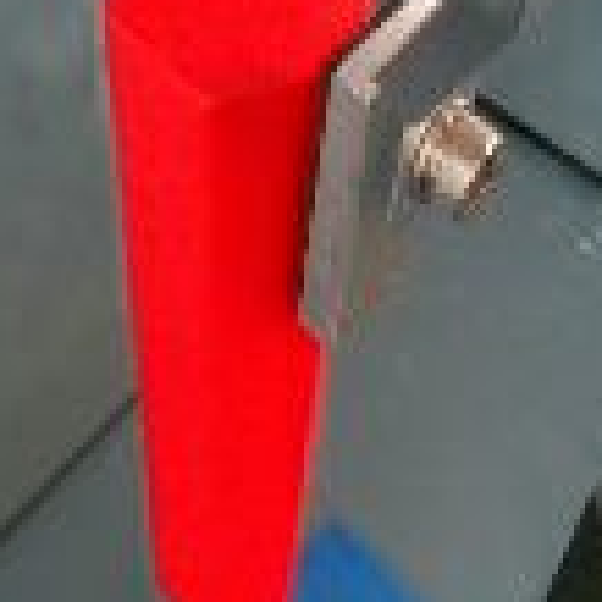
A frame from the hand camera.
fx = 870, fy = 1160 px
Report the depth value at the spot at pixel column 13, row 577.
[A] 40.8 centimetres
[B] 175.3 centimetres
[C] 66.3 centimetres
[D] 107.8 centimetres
A
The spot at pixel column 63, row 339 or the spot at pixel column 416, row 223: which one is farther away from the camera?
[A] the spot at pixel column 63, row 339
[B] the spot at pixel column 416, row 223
B
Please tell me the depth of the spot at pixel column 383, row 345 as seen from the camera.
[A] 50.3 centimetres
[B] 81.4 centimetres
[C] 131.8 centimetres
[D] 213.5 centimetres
A
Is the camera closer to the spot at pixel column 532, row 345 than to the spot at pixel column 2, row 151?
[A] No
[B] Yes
A
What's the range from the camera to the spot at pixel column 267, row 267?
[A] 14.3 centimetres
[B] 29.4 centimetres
A
